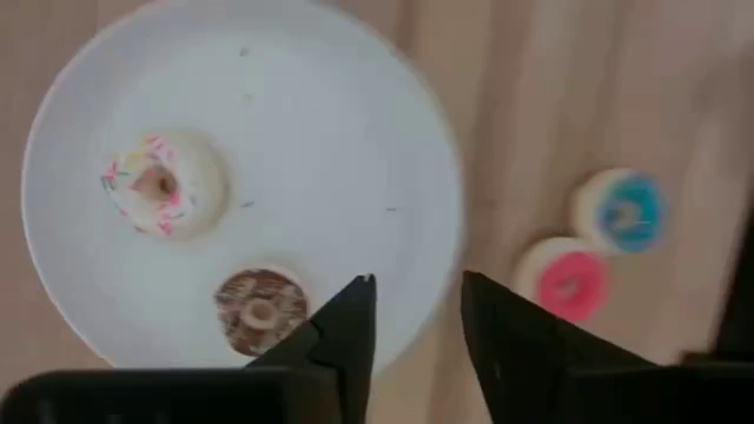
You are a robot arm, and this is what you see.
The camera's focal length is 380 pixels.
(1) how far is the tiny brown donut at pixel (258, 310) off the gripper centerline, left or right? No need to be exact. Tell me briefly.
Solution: About 70 millimeters to the left.
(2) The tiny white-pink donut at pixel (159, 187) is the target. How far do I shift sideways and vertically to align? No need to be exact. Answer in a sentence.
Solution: Adjust 111 millimeters to the left and 8 millimeters up.
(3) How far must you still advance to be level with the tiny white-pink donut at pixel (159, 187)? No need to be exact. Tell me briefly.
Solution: The tiny white-pink donut at pixel (159, 187): 70 millimeters.
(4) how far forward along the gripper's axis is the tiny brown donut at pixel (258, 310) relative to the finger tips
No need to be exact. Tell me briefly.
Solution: 63 millimeters.
